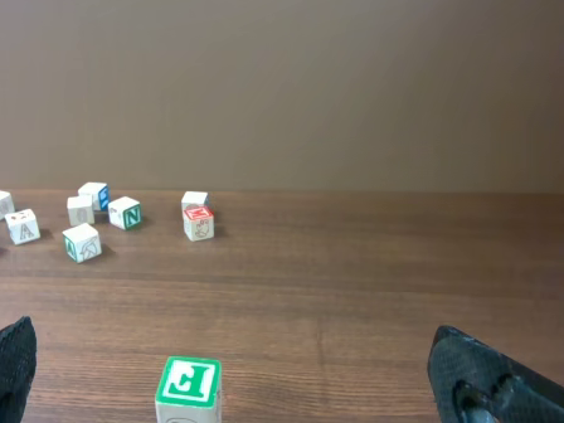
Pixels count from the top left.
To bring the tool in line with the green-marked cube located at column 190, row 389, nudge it left.
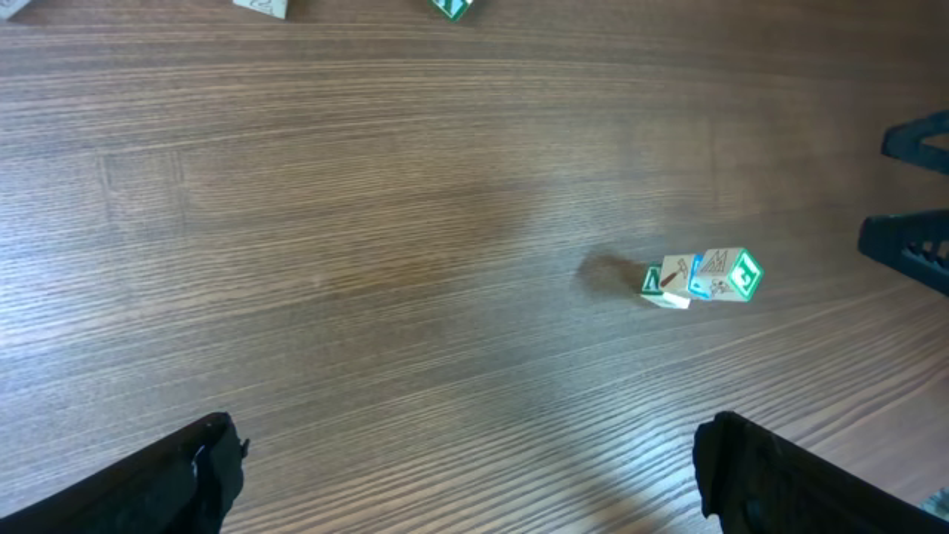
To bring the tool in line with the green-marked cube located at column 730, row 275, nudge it right.
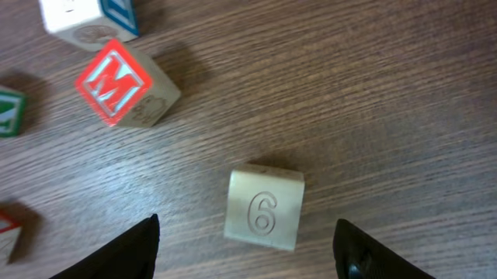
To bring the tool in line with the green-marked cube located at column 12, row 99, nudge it left.
